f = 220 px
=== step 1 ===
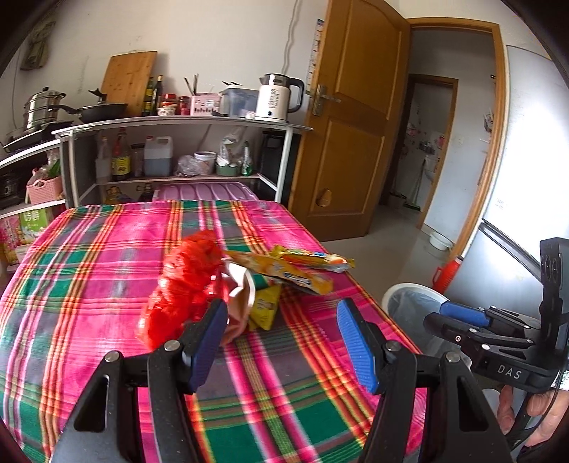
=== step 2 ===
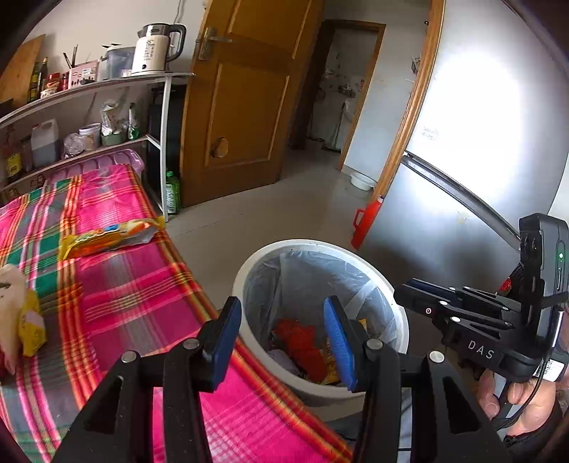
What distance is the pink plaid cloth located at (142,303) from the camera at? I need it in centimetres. 15.3 cm
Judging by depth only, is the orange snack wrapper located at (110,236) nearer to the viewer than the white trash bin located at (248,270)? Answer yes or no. yes
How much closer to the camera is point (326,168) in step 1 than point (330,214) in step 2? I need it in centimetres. 29.1 cm
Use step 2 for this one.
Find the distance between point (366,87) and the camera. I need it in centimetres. 175.9 cm
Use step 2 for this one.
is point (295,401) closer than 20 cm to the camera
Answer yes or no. yes
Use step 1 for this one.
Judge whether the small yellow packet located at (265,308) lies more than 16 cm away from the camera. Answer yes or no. yes
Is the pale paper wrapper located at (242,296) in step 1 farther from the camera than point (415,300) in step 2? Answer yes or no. yes
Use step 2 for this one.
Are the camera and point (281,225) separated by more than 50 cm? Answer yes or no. yes
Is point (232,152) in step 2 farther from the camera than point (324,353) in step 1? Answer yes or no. yes
